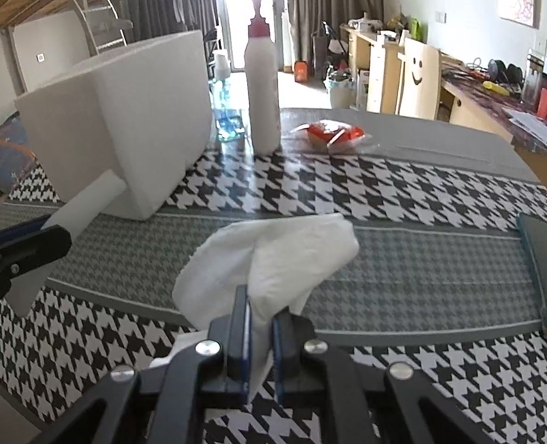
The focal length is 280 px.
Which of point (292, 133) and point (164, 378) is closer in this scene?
point (164, 378)

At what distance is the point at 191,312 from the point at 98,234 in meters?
0.185

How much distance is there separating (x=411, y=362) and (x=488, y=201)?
0.242 meters

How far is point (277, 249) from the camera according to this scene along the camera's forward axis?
0.398ft

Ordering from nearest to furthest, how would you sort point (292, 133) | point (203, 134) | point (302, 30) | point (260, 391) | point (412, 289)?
point (260, 391)
point (412, 289)
point (203, 134)
point (292, 133)
point (302, 30)

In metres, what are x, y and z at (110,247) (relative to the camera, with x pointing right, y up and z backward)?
(-0.160, -0.025, -0.241)

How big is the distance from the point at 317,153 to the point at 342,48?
2.893 metres

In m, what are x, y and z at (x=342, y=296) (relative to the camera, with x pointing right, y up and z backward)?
(0.052, -0.055, -0.199)

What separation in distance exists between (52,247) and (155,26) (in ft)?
13.549

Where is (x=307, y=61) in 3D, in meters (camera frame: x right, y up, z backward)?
(0.436, 1.985, -3.044)

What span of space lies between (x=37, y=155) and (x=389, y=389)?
15.01 inches

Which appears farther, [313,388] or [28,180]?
[28,180]

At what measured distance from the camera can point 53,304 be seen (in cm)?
19.0

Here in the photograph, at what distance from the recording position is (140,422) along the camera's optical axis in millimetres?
56

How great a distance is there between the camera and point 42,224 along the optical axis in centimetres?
12.4

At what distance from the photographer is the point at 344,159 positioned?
33.6 cm

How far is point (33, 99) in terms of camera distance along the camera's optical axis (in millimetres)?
180

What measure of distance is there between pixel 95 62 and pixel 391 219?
1.375 feet

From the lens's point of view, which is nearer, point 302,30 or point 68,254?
point 68,254

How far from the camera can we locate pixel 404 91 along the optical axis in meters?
1.095

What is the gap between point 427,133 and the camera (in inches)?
15.69

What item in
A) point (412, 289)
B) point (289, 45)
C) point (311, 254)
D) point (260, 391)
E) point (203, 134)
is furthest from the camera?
point (289, 45)

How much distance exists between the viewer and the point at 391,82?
4.866 feet
